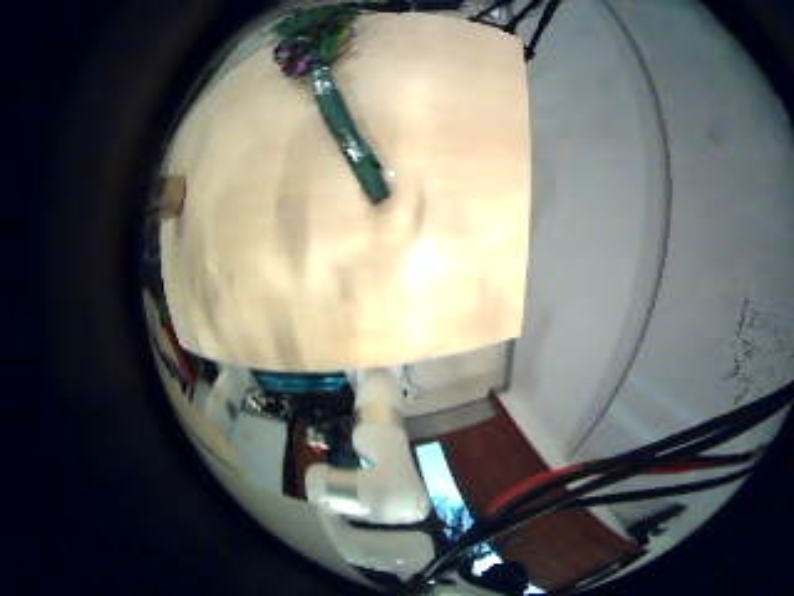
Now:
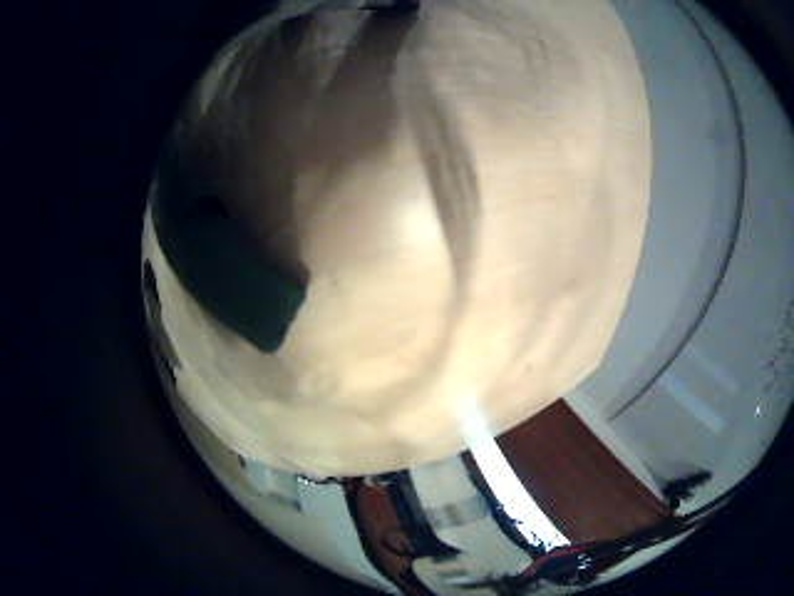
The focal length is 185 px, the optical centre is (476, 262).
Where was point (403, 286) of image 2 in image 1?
[411, 208]
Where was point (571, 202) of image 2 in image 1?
[465, 201]
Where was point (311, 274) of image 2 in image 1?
[392, 197]
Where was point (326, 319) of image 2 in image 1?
[389, 209]
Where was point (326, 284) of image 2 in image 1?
[394, 200]
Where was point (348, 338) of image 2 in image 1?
[391, 218]
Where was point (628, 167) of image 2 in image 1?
[501, 194]
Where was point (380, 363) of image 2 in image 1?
[395, 231]
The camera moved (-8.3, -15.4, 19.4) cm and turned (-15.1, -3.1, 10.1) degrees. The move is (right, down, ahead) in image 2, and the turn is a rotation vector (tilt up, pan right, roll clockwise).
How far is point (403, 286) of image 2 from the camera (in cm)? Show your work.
Same point in image 1: (411, 208)
Lens distortion: small
Corrected for the turn = (411, 208) rotated by (15.1, 3.1, -10.1) degrees = (402, 165)
Shift in y = 165 - 286 = -121 px
Pixels from centre = 165 - 262 = -97 px
Depth = (focal length * move down - pixels from centre * move ahead) / shift = (185 * (-15.4) - (-97) * 19.4) / (-121) = (-2849 - (-1881.8)) / (-121) = -967.2 / (-121) = 8.0 cm
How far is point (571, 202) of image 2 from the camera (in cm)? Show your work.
Same point in image 1: (465, 201)
Lens distortion: too large to triangulate
Depth ≈ 9.3 cm
